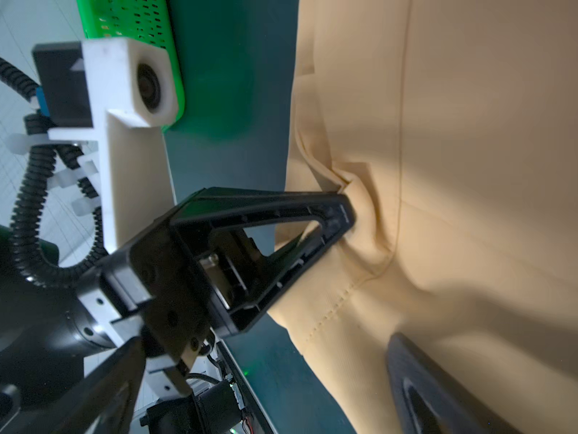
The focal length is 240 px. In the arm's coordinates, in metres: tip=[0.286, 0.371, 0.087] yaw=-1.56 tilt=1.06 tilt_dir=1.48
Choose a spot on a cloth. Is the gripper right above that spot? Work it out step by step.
Cloth: pixel (472, 150)
Where the gripper would land: (352, 302)
Offset right in the picture: about 0.026 m
Offset up in the picture: about 0.071 m
Picture right, in the arm's axes = (cos(yaw), sin(yaw)) = (cos(-1.56), sin(-1.56)) = (0.011, -1.000)
Picture up, in the arm's axes = (-sin(yaw), cos(yaw)) = (1.000, 0.011)
Move = offset right * picture right + offset up * picture up = 0.026 * (0.011, -1.000) + 0.071 * (1.000, 0.011) = (0.071, -0.025) m
New position = tip + move = (0.286, 0.371) + (0.071, -0.025) = (0.357, 0.346) m
Distance to move = sqrt(0.071^2 + (-0.025)^2) = 0.075 m
Lined up (within 0.02 m)? 0.075 >= 0.02, so no
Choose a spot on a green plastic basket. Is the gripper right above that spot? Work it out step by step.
Green plastic basket: pixel (134, 18)
Where the gripper would land: (352, 302)
Offset right in the picture: about -0.309 m
Offset up in the picture: about 0.170 m
Picture right, in the arm's axes = (cos(yaw), sin(yaw)) = (cos(-1.56), sin(-1.56)) = (0.011, -1.000)
Picture up, in the arm's axes = (-sin(yaw), cos(yaw)) = (1.000, 0.011)
Move = offset right * picture right + offset up * picture up = -0.309 * (0.011, -1.000) + 0.170 * (1.000, 0.011) = (0.167, 0.311) m
New position = tip + move = (0.286, 0.371) + (0.167, 0.311) = (0.453, 0.682) m
Distance to move = sqrt(0.167^2 + 0.311^2) = 0.353 m
Lined up (within 0.02 m)? 0.353 >= 0.02, so no
